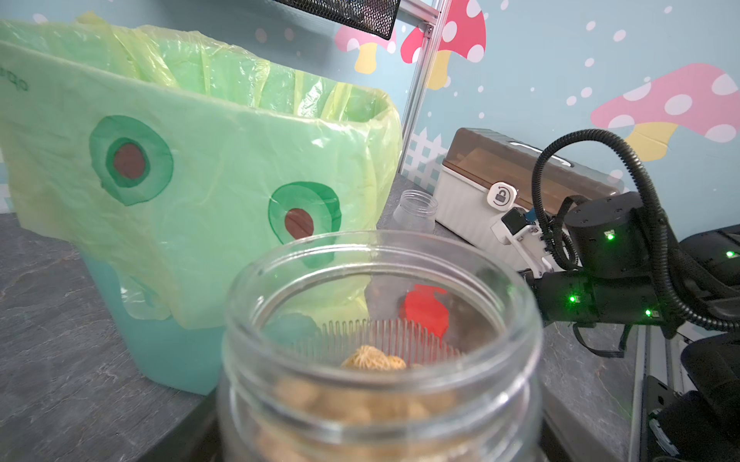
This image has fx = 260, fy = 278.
Which of point (447, 112) and point (71, 381) is at the greater distance from the camera?
(A) point (71, 381) (B) point (447, 112)
Answer: B
What distance is point (165, 56) from the camera at?
(A) 2.6 centimetres (B) 10.8 centimetres (C) 22.0 centimetres (D) 5.3 centimetres
Answer: C
From the camera, how far is point (150, 262)?
(A) 13.6 centimetres (B) 7.4 centimetres
Answer: A
How far into the scene is point (437, 229), counting from the camera?
(A) 63.2 centimetres (B) 93.4 centimetres
Answer: A
What depth does the camera see point (472, 25) at?
(A) 20.7 centimetres (B) 69.2 centimetres (C) 37.8 centimetres
Answer: B
is point (496, 14) further away than 100 centimetres from cam
(A) No (B) Yes
Answer: A
Can you measure point (150, 262) to point (165, 56)?
(A) 4.8 centimetres (B) 9.5 centimetres (C) 35.9 centimetres (D) 18.4 centimetres
Answer: D
how far is it point (71, 381) to point (447, 112)
(A) 155.3 centimetres (B) 48.8 centimetres (C) 27.3 centimetres (D) 87.0 centimetres
Answer: D
